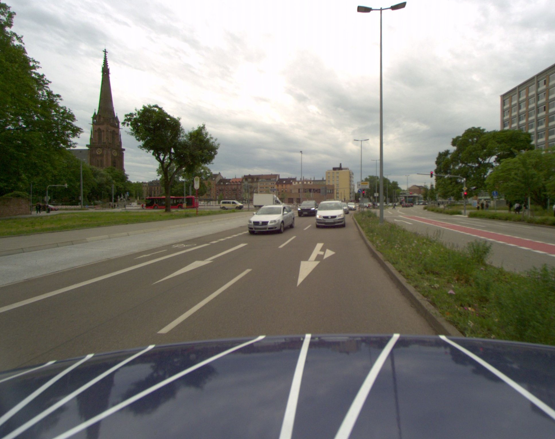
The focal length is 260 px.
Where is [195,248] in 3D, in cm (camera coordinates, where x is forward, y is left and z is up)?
(1084, 312, -109)

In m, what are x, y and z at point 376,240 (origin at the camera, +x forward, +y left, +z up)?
(9.67, -3.85, -0.81)

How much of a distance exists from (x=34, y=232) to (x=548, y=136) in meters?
99.3

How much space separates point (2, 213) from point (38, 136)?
38.4ft

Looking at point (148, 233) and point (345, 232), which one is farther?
point (148, 233)

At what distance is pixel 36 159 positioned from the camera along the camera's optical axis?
29133mm

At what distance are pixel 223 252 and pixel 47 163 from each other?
31.4 metres

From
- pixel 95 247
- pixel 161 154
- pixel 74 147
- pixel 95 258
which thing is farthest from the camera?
pixel 74 147

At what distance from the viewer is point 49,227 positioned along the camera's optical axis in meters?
16.4

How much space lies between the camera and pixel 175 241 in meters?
12.6

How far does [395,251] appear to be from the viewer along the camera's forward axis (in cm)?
736

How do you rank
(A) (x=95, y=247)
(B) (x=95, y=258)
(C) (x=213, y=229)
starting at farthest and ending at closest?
(C) (x=213, y=229) → (A) (x=95, y=247) → (B) (x=95, y=258)

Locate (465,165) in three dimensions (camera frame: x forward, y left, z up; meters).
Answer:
(56.55, -45.18, 12.67)

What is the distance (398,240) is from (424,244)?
3.79 ft

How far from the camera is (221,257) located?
8729mm

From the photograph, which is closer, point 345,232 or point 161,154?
point 345,232

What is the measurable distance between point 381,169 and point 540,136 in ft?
290

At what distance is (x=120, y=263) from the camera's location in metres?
8.59

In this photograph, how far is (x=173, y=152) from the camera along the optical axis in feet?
94.2

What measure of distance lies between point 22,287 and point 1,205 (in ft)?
119

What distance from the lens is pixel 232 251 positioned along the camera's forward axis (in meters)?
9.83

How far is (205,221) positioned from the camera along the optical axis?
69.1 ft

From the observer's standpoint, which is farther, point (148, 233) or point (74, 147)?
point (74, 147)
